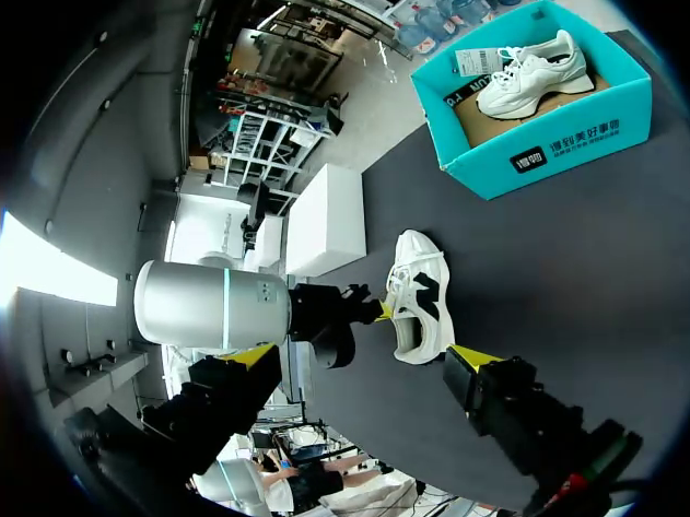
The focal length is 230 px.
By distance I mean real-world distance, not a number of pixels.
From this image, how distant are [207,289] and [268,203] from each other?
4.25 metres

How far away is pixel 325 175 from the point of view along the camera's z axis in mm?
708

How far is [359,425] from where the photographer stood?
0.63m

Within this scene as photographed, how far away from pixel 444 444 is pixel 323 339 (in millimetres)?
402

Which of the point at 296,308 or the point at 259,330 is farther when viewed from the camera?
the point at 296,308

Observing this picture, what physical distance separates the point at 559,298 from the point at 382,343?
1.509 ft

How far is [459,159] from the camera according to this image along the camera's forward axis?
272mm

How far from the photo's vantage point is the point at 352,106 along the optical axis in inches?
108.93

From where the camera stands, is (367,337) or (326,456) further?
(326,456)

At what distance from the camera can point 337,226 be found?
2.189ft

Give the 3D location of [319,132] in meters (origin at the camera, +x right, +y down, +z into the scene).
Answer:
(-0.410, -1.904, 3.107)

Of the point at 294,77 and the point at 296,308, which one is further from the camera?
the point at 294,77

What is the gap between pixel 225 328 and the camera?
8.49 inches

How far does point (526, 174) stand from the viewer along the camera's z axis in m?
0.27

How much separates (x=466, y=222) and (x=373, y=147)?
208.4 centimetres

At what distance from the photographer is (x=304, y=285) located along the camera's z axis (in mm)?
312

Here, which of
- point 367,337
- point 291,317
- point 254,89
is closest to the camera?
point 291,317

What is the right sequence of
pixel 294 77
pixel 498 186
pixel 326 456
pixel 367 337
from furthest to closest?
1. pixel 294 77
2. pixel 326 456
3. pixel 367 337
4. pixel 498 186

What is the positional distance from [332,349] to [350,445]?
2205mm

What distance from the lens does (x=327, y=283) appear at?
0.91 m

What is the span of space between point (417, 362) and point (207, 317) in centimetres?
35.6

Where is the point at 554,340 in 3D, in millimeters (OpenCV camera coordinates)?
(329, 129, 231)

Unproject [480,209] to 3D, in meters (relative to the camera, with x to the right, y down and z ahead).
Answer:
(0.266, -0.100, 0.390)
